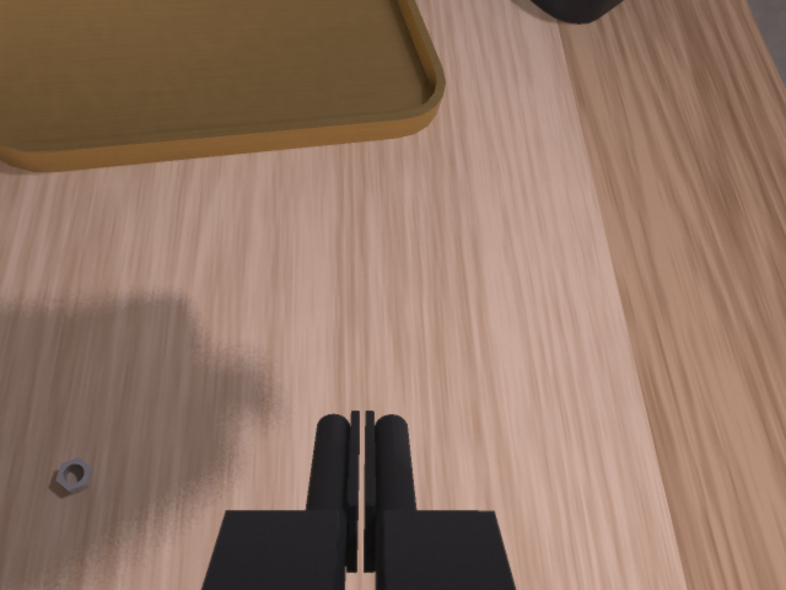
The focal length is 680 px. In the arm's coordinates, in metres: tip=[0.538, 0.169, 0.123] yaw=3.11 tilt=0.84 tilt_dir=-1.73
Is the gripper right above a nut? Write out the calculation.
Nut: pixel (70, 466)
Where the gripper would land if lowered straight down: (317, 522)
Offset right in the image: about -0.083 m
Offset up in the image: about 0.015 m
Image right, in the arm's axes = (cos(yaw), sin(yaw)) = (cos(3.11), sin(3.11)) = (-1.000, 0.032)
Image up, in the arm's axes = (-sin(yaw), cos(yaw)) = (-0.032, -1.000)
Move = offset right * image right + offset up * image up = -0.083 * (-1.000, 0.032) + 0.015 * (-0.032, -1.000) = (0.083, -0.018) m
Target = tip + move = (0.538, 0.169) + (0.083, -0.018) = (0.621, 0.151) m
Length of the move = sqrt(0.083^2 + (-0.018)^2) = 0.085 m
Lined up (within 0.02 m)? 0.085 >= 0.02, so no
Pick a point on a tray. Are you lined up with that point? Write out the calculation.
Tray: pixel (208, 78)
Where the gripper would land if lowered straight down: (317, 522)
Offset right in the image: about -0.060 m
Offset up in the image: about 0.196 m
Image right, in the arm's axes = (cos(yaw), sin(yaw)) = (cos(3.11), sin(3.11)) = (-1.000, 0.032)
Image up, in the arm's axes = (-sin(yaw), cos(yaw)) = (-0.032, -1.000)
Move = offset right * image right + offset up * image up = -0.060 * (-1.000, 0.032) + 0.196 * (-0.032, -1.000) = (0.054, -0.198) m
Target = tip + move = (0.538, 0.169) + (0.054, -0.198) = (0.592, -0.029) m
Length of the move = sqrt(0.054^2 + (-0.198)^2) = 0.205 m
Lined up (within 0.02 m)? 0.205 >= 0.02, so no
